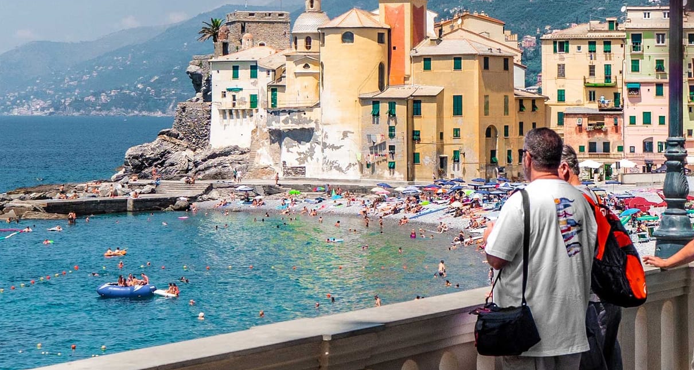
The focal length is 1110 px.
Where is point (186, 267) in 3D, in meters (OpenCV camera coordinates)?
(-7.38, 3.78, 51.39)

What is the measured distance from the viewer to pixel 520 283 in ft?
16.8

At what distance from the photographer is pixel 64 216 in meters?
72.9

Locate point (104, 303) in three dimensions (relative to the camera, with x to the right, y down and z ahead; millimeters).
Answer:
(-9162, 4459, 42477)

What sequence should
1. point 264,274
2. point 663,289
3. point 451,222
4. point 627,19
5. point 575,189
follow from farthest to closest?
point 627,19 > point 451,222 > point 264,274 > point 663,289 > point 575,189

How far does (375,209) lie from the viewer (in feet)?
220

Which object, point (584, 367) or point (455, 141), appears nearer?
point (584, 367)

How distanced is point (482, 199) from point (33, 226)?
27515 millimetres

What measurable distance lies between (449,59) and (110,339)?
132ft

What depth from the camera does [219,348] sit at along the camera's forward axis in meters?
4.54

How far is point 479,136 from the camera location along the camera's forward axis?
2818 inches

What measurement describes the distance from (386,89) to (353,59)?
10.0 feet

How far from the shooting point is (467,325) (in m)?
5.59

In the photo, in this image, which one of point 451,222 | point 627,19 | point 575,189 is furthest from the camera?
point 627,19

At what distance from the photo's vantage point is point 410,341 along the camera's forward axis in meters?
5.29

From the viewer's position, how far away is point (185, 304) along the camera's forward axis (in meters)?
42.0

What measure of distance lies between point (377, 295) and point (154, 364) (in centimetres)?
3722

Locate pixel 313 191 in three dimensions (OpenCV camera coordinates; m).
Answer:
(-2.30, 0.46, 76.41)

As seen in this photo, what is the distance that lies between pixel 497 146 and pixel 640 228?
25.6 metres

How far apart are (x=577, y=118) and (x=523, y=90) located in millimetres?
6967

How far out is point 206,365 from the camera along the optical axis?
4407mm

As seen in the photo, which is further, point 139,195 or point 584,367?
point 139,195

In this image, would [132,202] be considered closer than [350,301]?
No
